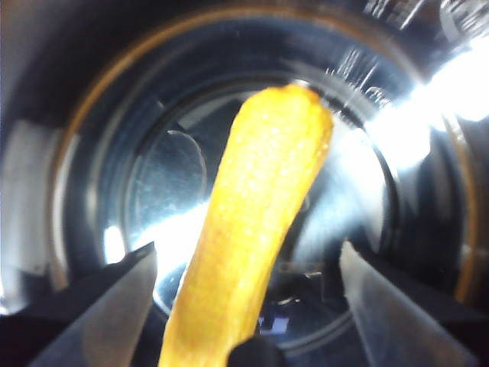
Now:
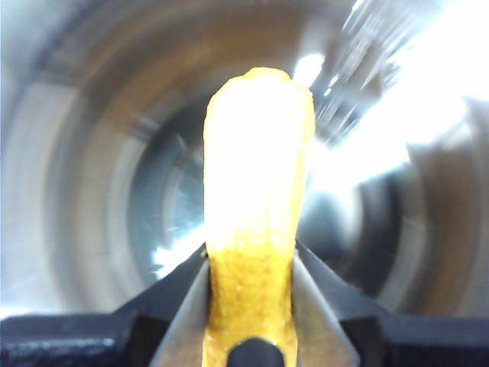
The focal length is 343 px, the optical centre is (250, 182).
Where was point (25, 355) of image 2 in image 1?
on the gripper
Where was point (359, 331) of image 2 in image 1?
on the gripper
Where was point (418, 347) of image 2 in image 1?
on the gripper
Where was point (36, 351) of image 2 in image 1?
on the gripper
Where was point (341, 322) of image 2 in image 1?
on the gripper
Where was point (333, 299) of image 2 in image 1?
on the gripper
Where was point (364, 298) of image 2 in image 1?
on the gripper
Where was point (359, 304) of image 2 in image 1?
on the gripper
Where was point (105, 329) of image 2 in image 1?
on the gripper
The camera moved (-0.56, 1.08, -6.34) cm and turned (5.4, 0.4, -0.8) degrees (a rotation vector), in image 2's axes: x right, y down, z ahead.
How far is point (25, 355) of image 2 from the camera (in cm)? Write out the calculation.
Match in image 1: it moves with the camera, so can't triangulate
Estimated depth ≈ 5.3 cm
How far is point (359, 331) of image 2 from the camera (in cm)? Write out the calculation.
Match in image 1: it moves with the camera, so can't triangulate
Estimated depth ≈ 8.2 cm
